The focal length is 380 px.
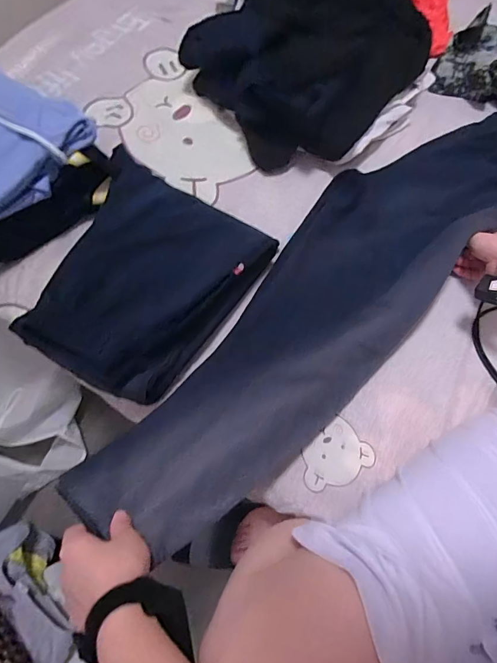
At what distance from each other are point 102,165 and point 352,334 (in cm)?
48.1

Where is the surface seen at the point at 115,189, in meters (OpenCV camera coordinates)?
(-0.200, -0.224, 0.696)

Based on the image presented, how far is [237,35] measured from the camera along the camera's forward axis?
2.287 ft

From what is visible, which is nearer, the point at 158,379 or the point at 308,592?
the point at 308,592

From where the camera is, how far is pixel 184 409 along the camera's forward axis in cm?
52.3

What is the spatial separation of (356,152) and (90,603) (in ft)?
2.37

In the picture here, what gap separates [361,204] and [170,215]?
314 mm

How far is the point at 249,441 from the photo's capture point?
0.50 metres

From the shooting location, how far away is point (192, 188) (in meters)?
0.74

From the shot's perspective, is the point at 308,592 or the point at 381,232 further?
the point at 381,232

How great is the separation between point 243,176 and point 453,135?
0.40 metres

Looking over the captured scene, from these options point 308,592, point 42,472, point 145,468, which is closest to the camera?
point 308,592

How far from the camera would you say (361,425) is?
1.706 ft

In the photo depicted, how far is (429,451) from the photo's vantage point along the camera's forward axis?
37.4cm

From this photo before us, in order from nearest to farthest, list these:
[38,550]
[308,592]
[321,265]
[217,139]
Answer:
[308,592] < [321,265] < [217,139] < [38,550]

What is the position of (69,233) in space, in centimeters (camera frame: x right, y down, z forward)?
(-28.6, -15.9, 73.3)

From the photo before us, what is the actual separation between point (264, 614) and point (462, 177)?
2.318 ft

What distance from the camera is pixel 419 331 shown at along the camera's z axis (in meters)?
0.56

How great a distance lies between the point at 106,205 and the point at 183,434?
407 mm

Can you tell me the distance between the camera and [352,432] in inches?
20.38

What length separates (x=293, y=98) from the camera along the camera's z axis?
2.094 ft

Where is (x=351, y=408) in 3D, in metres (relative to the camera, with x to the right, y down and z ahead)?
(0.155, 0.114, 0.529)

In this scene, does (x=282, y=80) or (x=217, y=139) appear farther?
(x=217, y=139)
